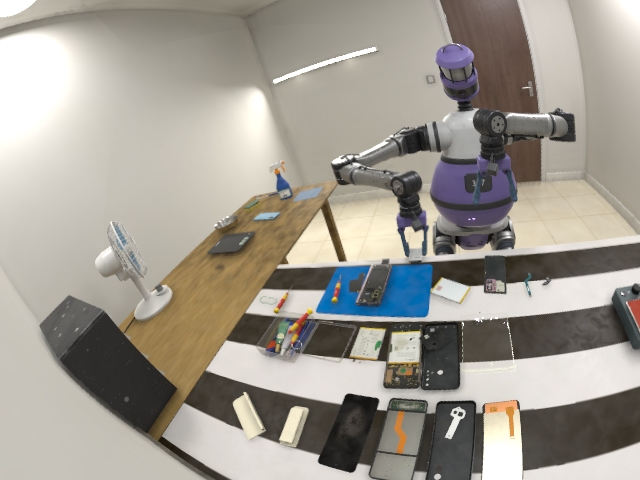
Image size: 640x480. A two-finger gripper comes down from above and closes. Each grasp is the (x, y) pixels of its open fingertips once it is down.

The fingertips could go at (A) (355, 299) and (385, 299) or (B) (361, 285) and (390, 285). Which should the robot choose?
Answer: B

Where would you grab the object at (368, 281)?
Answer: [[360, 285], [391, 286]]

